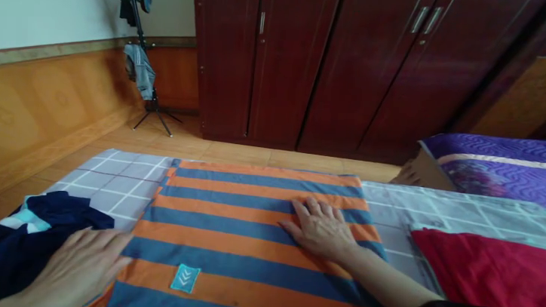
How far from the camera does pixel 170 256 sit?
0.350m

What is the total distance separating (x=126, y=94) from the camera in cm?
185.0

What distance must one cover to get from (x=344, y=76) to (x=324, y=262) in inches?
53.50

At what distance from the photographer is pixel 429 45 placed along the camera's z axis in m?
1.272

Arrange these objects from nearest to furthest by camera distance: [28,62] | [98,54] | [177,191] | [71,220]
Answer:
[71,220] → [177,191] → [28,62] → [98,54]

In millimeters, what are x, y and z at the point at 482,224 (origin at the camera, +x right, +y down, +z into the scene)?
(352, 162, 538)

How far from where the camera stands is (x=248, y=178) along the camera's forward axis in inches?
21.51

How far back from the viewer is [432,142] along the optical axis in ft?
4.003

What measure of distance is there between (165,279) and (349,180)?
0.433 m

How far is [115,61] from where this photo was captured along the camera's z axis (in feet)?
5.355

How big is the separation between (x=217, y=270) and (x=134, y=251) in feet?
0.443

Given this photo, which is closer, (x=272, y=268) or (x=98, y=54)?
(x=272, y=268)

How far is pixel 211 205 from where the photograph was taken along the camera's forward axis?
1.484 feet

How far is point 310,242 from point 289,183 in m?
0.184

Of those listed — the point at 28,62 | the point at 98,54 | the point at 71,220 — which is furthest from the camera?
the point at 98,54

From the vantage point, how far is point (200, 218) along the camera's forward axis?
1.370ft

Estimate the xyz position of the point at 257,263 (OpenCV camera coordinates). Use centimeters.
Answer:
(-2.7, 21.3, 36.9)

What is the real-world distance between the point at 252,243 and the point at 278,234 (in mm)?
50

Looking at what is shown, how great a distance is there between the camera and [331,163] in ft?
6.146

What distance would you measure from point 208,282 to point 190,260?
4.6 cm

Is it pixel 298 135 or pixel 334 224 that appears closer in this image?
pixel 334 224

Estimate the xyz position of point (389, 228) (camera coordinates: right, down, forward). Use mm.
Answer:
(190, 169, 487)

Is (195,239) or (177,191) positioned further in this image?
(177,191)
